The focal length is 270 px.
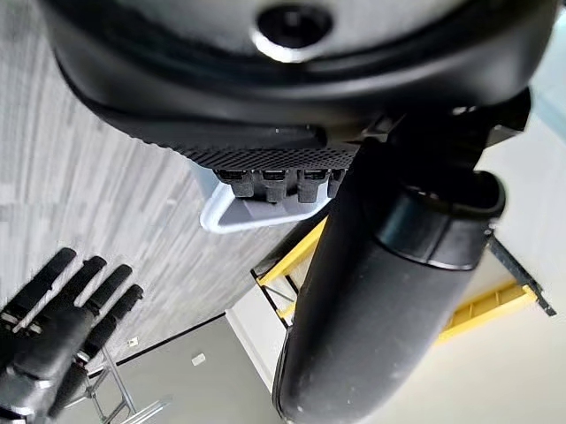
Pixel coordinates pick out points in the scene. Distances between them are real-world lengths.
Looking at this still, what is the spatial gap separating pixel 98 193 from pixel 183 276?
3.235 feet

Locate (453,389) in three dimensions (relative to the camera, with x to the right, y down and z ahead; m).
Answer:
(1.149, 1.205, 1.970)

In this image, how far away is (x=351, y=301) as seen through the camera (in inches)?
2.51

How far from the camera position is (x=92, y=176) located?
754 mm

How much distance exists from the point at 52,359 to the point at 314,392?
0.798ft

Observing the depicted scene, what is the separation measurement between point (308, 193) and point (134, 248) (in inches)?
48.56

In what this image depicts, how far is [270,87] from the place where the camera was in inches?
1.85

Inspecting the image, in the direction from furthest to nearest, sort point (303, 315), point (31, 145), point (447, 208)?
point (31, 145) > point (303, 315) > point (447, 208)

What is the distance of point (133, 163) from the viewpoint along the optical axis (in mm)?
797

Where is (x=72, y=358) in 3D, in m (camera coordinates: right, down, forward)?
(-0.192, 0.114, 0.228)

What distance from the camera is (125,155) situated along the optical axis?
0.76 metres

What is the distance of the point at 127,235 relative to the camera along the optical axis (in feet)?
3.45

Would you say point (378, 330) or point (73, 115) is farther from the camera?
point (73, 115)

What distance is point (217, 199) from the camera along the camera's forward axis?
404 millimetres

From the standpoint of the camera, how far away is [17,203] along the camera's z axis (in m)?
0.68

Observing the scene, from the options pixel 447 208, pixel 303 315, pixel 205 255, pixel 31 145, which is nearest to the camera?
pixel 447 208

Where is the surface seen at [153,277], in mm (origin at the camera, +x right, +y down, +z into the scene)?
(-787, 286, 1470)

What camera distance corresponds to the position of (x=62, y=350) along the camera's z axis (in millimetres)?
217

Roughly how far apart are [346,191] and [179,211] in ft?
3.85

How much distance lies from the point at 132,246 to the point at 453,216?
1.30 m

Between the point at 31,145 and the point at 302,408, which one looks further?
the point at 31,145

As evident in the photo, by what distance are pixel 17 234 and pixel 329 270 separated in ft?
3.48

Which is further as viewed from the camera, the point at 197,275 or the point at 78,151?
the point at 197,275
